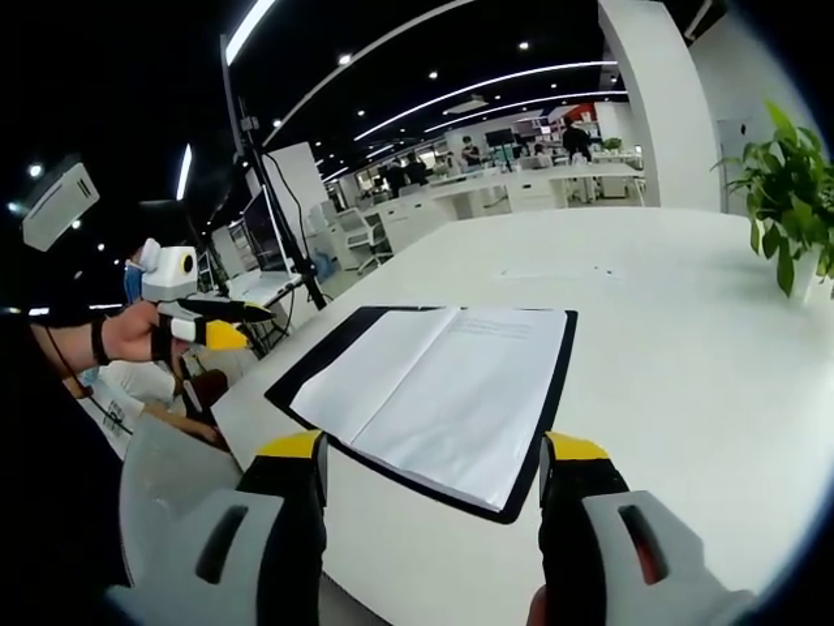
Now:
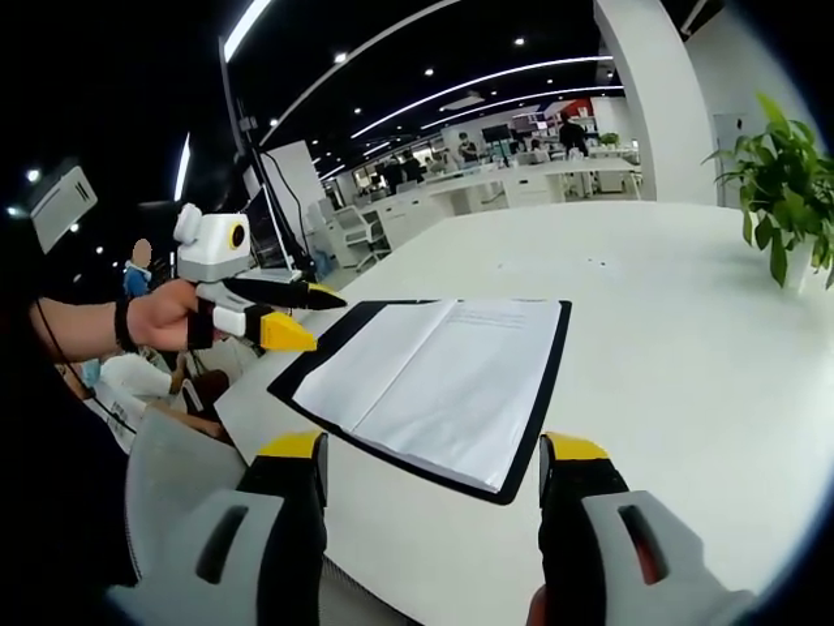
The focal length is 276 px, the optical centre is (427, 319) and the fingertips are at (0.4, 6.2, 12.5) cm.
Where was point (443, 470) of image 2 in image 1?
[444, 487]
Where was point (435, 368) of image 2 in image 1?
[437, 379]
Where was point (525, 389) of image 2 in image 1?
[529, 404]
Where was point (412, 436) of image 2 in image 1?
[412, 451]
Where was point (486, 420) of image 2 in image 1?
[488, 437]
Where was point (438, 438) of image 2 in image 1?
[439, 454]
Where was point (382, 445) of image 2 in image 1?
[381, 459]
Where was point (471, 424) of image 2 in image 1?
[472, 440]
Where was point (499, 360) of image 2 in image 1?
[503, 372]
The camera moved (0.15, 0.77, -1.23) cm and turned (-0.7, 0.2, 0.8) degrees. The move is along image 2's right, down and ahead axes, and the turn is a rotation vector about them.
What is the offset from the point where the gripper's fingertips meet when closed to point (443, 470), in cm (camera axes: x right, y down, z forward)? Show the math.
In image 1: (444, 487)
Lens distortion: too large to triangulate
Estimated depth ≈ 22.6 cm
Right of the camera ≈ 1.5 cm
Down from the camera ≈ 13.8 cm
From the fingertips = (right, down, depth) - fingertips = (1.5, 13.8, 22.6) - (0.4, 6.2, 12.5) = (1.1, 7.6, 10.1) cm
Between the fingers? no
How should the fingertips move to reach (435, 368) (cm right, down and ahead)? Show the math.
In image 1: (437, 379)
Lens distortion: small
Without the rotation = (437, 379) rotated by (0.7, -0.2, -0.8) degrees = (437, 375)
Parallax in y = 375 - 368 = 7 px, too small to triangulate
Estimated depth ≈ 36.0 cm
Right of the camera = (x - centre x) · depth / focal length = (435 - 427) · 36.0 / 276 = 1.0 cm
Down from the camera = (y - centre y) · depth / focal length = (368 - 319) · 36.0 / 276 = 6.4 cm
From the fingertips = (right, down, depth) - fingertips = (1.0, 6.4, 36.0) - (0.4, 6.2, 12.5) = (0.6, 0.2, 23.5) cm
Between the fingers? no
